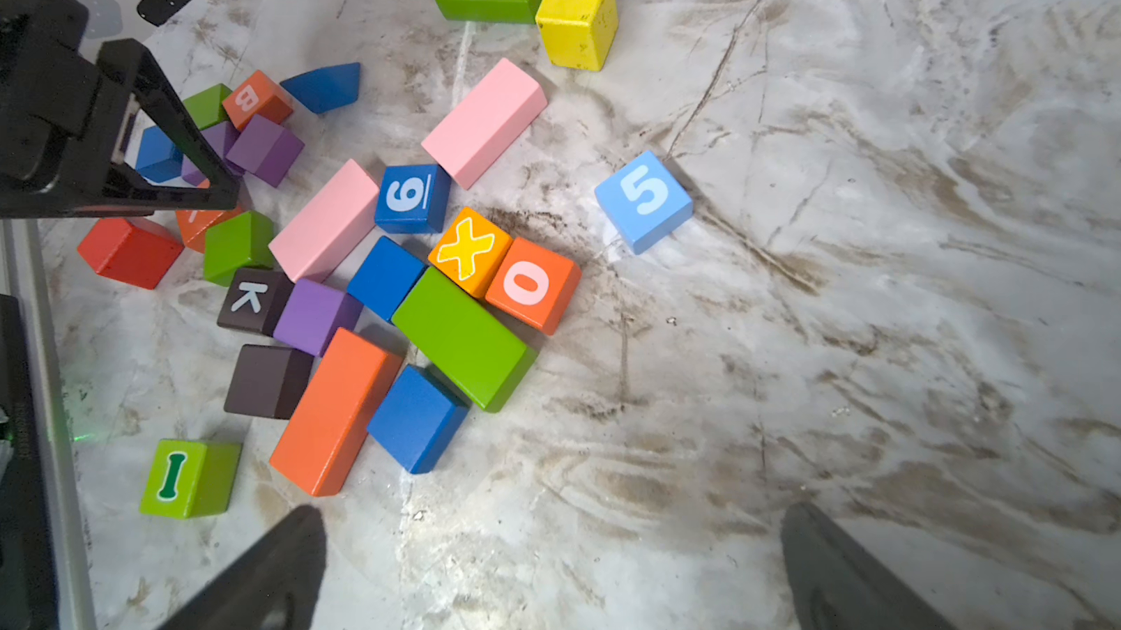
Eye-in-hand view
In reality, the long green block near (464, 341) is 2.9 cm wide.
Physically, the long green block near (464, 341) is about 6.1 cm in length.
